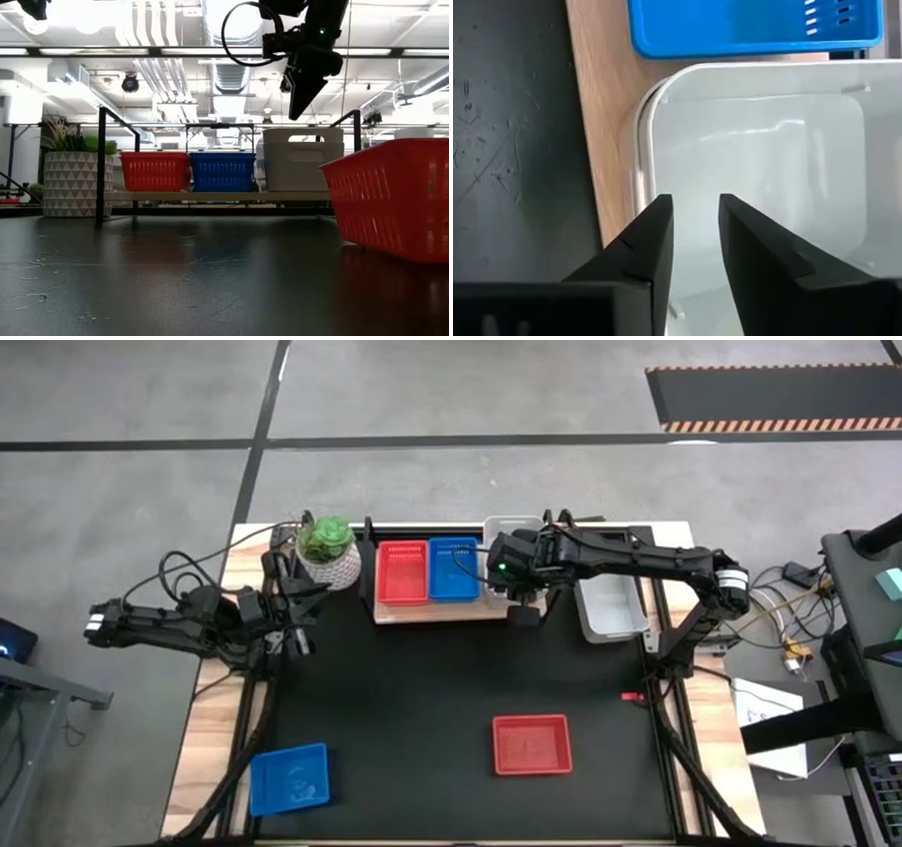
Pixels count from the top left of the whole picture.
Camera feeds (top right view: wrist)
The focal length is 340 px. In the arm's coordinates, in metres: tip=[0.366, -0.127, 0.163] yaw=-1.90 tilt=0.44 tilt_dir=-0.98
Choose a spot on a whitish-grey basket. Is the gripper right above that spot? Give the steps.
Whitish-grey basket: at (799, 178)
Going straight down, the gripper lands at: (625, 176)
Gap right in the picture ≈ 0.136 m
Gap up in the picture ≈ -0.001 m
Picture right, in the arm's axes = (cos(yaw), sin(yaw)) = (cos(-1.90), sin(-1.90)) = (-0.323, -0.946)
Picture up, in the arm's axes = (-sin(yaw), cos(yaw)) = (0.946, -0.323)
Move = gap right × picture right + gap up × picture up = 0.136 × (-0.323, -0.946) + (-0.001) × (0.946, -0.323) = (-0.045, -0.128) m
Goal = tip + move = (0.366, -0.127) + (-0.045, -0.128) = (0.321, -0.255) m
Length of the move = √((-0.045)² + (-0.128)²) = 0.136 m
Lined up (within 0.02 m)? 0.136 ≥ 0.02, so no
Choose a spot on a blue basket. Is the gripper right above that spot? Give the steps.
Blue basket: at (751, 10)
Going straight down, the gripper lands at: (625, 176)
Gap right in the picture ≈ 0.091 m
Gap up in the picture ≈ 0.127 m
Picture right, in the arm's axes = (cos(yaw), sin(yaw)) = (cos(-1.90), sin(-1.90)) = (-0.323, -0.946)
Picture up, in the arm's axes = (-sin(yaw), cos(yaw)) = (0.946, -0.323)
Move = gap right × picture right + gap up × picture up = 0.091 × (-0.323, -0.946) + 0.127 × (0.946, -0.323) = (0.091, -0.127) m
Goal = tip + move = (0.366, -0.127) + (0.091, -0.127) = (0.457, -0.254) m
Length of the move = √(0.091² + (-0.127)²) = 0.156 m
Lined up (within 0.02 m)? 0.156 ≥ 0.02, so no
